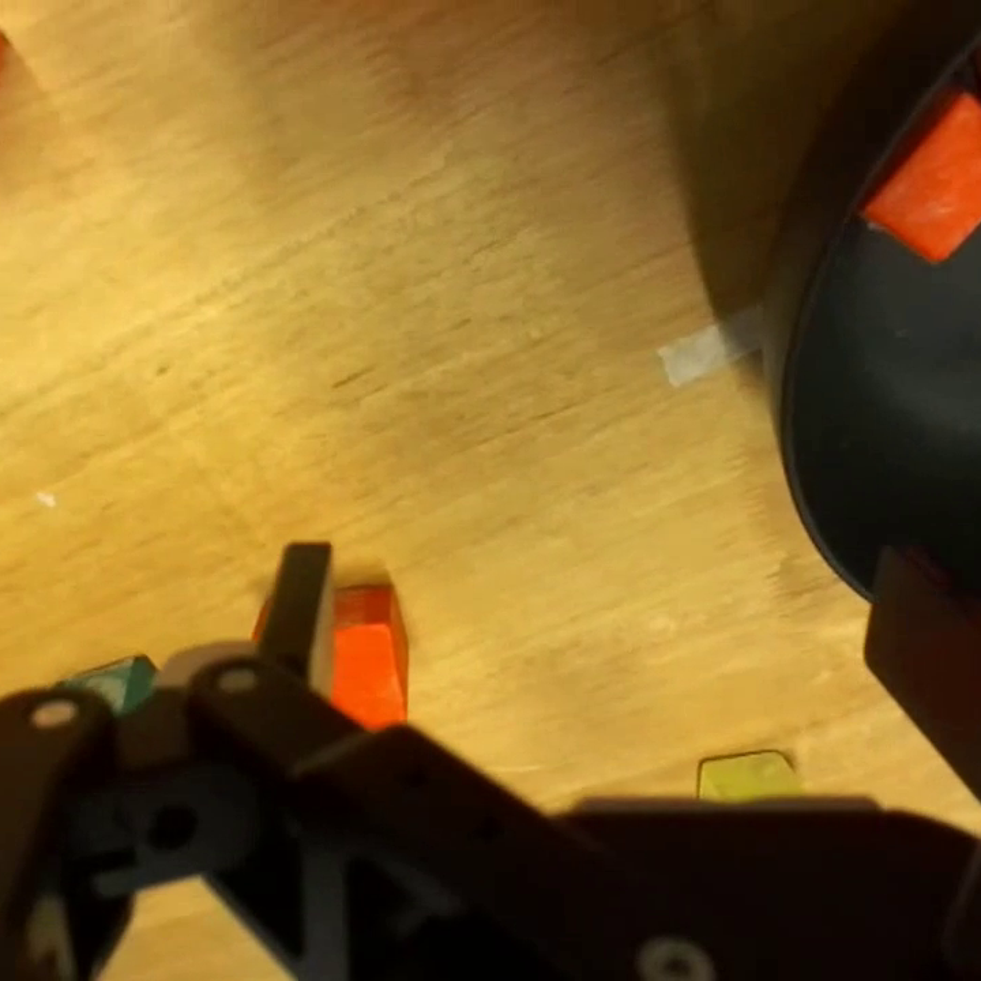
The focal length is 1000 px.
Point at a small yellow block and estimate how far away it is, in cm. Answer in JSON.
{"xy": [735, 778], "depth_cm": 35.1}
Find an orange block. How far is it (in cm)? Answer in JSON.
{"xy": [965, 168], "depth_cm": 20.1}
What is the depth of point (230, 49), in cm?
20.7
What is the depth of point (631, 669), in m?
0.328
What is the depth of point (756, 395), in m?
0.265
